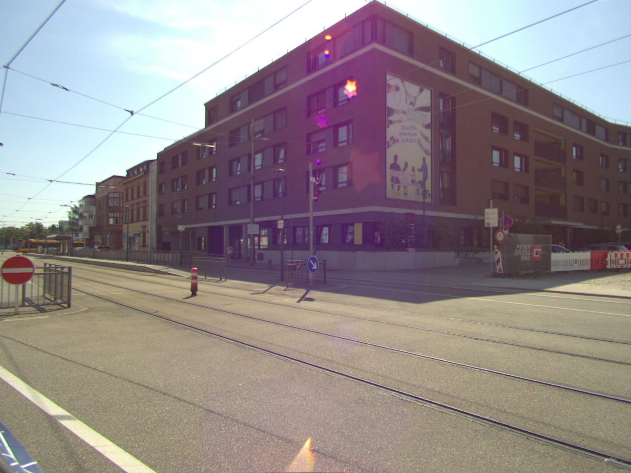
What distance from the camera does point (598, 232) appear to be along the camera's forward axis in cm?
4492

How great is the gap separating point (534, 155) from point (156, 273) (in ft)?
119

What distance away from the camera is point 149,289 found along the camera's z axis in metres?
14.4

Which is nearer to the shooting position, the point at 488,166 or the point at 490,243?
the point at 490,243

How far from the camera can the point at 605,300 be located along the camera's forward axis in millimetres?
11734

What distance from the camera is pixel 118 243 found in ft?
238

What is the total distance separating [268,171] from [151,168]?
31.3 meters

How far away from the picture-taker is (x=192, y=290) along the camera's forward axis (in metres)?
14.1

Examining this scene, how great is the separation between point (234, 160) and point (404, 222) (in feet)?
68.8

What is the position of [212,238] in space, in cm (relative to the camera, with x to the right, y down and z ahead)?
(-1161, 24, 4393)

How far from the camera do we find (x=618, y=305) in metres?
10.4

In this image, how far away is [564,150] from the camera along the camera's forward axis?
43.1 m

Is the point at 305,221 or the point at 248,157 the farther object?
the point at 248,157

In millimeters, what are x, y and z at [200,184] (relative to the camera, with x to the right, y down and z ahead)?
(-13614, -5990, 46064)

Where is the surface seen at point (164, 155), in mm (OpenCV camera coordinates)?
(-20678, -10844, 53482)

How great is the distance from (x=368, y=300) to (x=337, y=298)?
38.0 inches

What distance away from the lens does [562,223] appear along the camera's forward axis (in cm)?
3883

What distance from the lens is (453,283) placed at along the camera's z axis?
694 inches

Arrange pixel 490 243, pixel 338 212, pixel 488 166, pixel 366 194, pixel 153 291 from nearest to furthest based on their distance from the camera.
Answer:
pixel 153 291 → pixel 366 194 → pixel 338 212 → pixel 490 243 → pixel 488 166

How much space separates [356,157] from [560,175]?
29.9 m

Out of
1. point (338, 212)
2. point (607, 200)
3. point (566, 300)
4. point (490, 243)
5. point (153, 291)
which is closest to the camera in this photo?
point (566, 300)

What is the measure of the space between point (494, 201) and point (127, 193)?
57.9 m

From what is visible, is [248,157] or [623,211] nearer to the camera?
[248,157]
